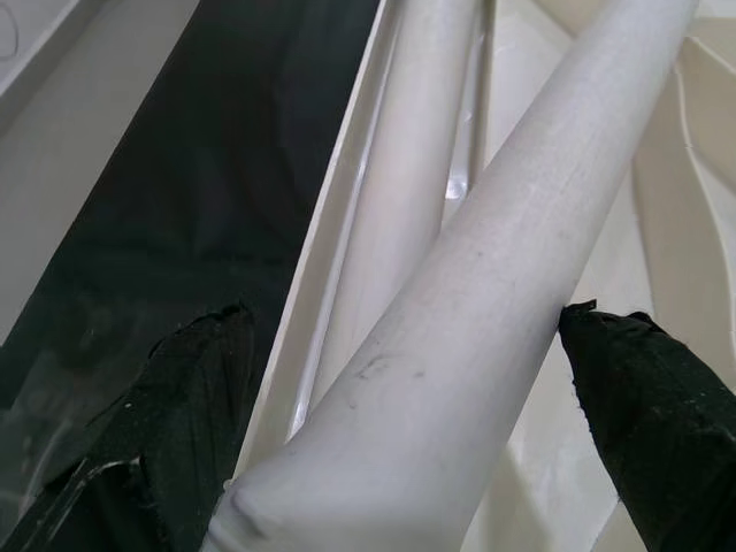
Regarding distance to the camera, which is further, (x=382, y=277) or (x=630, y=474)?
(x=382, y=277)

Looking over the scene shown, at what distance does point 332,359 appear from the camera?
0.449 feet

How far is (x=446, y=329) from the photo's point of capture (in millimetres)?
91

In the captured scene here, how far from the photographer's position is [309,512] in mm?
71

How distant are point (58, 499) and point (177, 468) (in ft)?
0.048

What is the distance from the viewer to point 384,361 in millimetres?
89

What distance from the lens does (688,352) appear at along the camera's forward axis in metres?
0.076

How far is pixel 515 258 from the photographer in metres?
0.100

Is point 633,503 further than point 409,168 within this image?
No

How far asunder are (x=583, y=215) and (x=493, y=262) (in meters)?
0.030

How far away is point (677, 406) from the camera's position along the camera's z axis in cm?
6.6

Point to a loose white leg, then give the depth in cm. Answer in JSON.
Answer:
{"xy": [495, 263], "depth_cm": 9.9}

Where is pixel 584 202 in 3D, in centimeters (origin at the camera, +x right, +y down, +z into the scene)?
(5.2, -1.7, 11.2)

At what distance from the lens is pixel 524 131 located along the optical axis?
0.123 metres

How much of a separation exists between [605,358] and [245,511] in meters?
0.066

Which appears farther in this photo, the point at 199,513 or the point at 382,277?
the point at 382,277

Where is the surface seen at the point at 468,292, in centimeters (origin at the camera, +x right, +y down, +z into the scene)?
(2.0, 0.4, 9.5)
